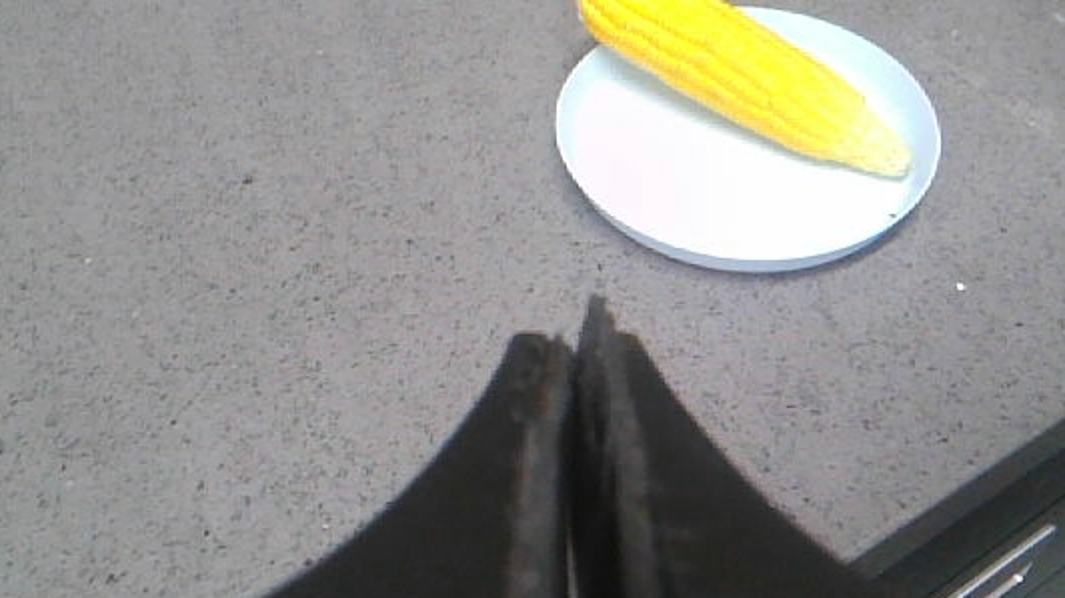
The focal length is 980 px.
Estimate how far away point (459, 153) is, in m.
0.49
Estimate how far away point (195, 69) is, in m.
0.55
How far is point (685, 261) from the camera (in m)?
0.42
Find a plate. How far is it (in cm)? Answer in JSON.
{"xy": [687, 183], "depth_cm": 46.3}
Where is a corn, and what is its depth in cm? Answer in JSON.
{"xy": [643, 9], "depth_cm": 47.6}
